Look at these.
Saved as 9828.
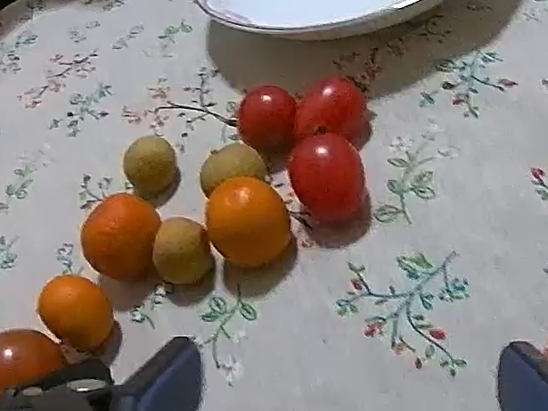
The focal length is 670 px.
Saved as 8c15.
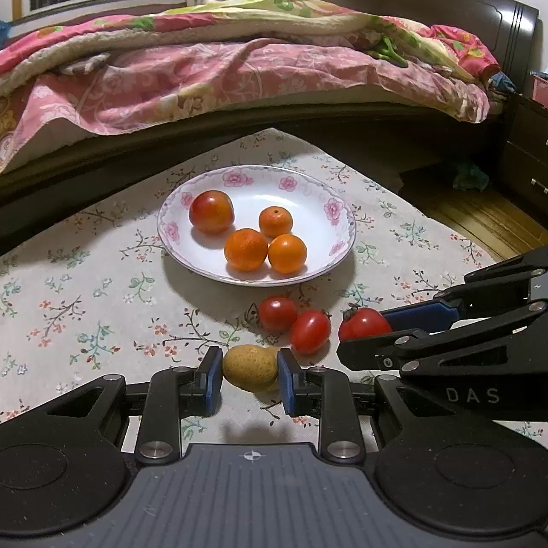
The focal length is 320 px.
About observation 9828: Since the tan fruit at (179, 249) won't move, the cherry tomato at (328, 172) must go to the left in the image to meet it.
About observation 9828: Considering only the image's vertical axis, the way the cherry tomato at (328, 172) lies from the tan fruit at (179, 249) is up.
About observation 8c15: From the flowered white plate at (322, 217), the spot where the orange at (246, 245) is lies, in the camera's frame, 3.0 inches to the left, 1.4 inches down and 2.5 inches back.
